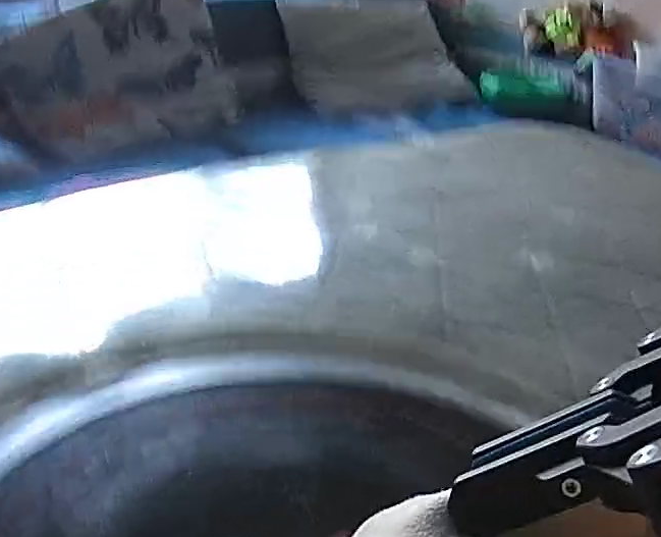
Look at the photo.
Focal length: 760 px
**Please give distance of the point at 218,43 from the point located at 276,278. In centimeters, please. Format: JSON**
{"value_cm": 192.6}

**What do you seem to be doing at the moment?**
Possibly handling a round, rimmed object

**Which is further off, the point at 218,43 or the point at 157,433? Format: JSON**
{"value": "point at 218,43"}

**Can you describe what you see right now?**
I see a blurry view of a dark, round, shiny-rimmed object close to my black gripper, with a pale quilted-looking surface, some cushions and a few colourful things behind it.

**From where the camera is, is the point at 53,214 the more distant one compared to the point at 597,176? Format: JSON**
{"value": false}

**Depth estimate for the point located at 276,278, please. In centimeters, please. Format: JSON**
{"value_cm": 38.5}

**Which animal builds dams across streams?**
The beaver

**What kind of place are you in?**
I seem to be in a lived-in room, facing a broad pale surface that looks like a bed, with bright light falling on it.

